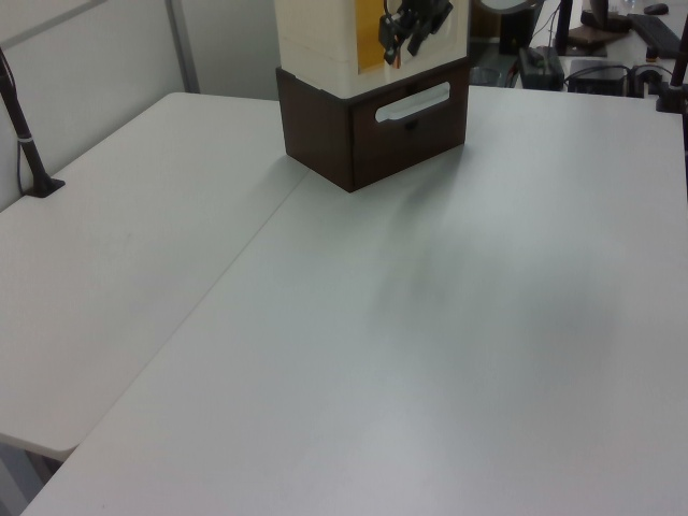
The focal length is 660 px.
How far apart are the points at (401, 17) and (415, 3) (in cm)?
3.7
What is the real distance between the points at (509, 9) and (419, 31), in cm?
27.4
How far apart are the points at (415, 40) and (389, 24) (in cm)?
11.5
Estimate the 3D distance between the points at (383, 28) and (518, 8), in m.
0.255
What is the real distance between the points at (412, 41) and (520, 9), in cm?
29.8
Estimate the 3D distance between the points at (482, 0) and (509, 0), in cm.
3.6
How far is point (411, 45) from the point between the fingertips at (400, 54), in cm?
2.5
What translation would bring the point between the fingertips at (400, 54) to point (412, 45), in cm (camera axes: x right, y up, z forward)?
2.1, 1.5, 0.0
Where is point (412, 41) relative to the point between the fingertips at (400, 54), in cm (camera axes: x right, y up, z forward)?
2.0, 2.1, -0.5
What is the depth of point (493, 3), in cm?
87.2
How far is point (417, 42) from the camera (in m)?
1.144
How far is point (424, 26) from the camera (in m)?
1.109
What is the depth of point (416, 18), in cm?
106.1
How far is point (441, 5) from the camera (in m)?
1.025
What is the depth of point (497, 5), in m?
0.874
